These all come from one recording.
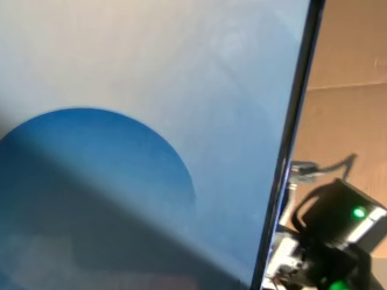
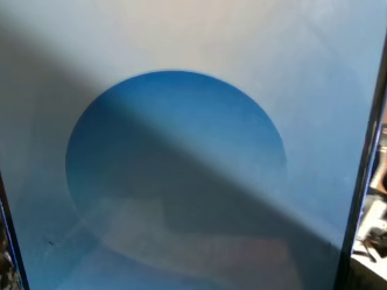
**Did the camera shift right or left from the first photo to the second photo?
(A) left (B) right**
A

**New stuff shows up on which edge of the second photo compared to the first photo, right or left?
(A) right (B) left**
B

